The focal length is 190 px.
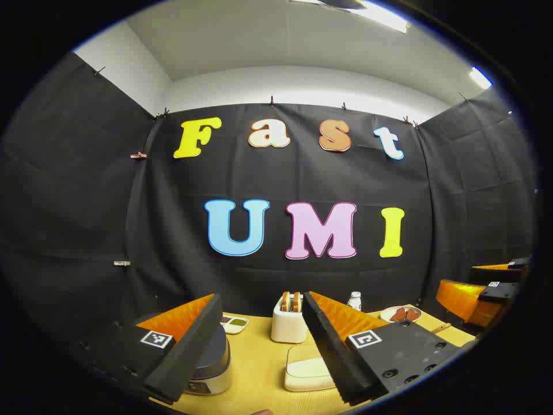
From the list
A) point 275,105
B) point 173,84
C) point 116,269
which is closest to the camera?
point 116,269

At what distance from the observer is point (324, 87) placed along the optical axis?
42.95 inches

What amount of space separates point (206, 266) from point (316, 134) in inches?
39.82

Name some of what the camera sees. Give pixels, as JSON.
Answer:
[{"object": "plate", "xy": [401, 314]}, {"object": "rice cooker", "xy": [211, 360]}, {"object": "table", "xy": [257, 369]}]

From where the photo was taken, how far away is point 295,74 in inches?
45.91

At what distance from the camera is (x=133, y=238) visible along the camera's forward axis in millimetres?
836

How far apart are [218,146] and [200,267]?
0.782 meters

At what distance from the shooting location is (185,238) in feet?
2.875

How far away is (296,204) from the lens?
2.966 feet

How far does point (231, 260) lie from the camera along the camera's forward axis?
85.5 centimetres

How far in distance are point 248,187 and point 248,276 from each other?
517mm

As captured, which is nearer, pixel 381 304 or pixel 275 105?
pixel 381 304

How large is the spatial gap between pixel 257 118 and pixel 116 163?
0.924 metres

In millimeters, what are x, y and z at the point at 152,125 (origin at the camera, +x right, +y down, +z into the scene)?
(-926, -721, 1041)

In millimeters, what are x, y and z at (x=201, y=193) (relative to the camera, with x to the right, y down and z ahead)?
(-402, -84, 936)

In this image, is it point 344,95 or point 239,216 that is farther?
point 344,95

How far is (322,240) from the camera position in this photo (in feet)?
2.804

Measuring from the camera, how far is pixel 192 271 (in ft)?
2.751
